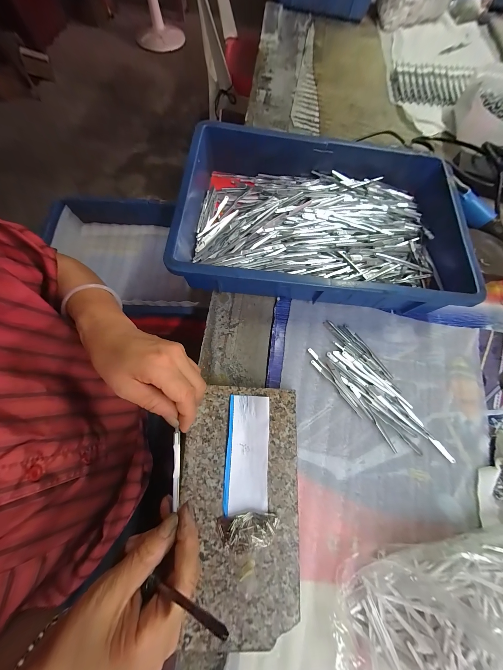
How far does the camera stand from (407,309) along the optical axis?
33.8 centimetres

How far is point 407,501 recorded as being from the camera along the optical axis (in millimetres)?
277

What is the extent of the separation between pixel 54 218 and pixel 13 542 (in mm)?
651

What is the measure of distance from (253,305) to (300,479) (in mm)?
250

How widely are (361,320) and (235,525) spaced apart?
1.050 feet

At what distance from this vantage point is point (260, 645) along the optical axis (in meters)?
0.205

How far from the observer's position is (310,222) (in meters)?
0.361

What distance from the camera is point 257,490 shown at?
24.2 centimetres

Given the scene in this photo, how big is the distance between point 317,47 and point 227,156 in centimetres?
57.1

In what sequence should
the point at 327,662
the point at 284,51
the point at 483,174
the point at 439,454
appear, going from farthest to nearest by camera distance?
the point at 284,51, the point at 483,174, the point at 439,454, the point at 327,662

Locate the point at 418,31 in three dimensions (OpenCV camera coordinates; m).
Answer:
(0.501, -0.913, 0.646)

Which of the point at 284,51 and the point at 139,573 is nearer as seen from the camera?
the point at 139,573

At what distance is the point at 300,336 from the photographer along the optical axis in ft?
1.093

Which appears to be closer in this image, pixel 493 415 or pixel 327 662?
pixel 327 662

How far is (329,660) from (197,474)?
0.757ft

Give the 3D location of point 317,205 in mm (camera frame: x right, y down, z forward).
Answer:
(113, -224, 371)

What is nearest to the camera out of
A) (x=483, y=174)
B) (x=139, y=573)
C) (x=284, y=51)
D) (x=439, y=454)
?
(x=139, y=573)

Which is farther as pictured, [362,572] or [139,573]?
[362,572]

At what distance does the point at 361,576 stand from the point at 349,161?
603 millimetres

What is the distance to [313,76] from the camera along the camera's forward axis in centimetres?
54.4

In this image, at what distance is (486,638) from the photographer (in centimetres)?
17.9

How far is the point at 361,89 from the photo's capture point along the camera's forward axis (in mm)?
546

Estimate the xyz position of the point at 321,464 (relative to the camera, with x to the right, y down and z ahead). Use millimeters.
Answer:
(93, 170, 283)
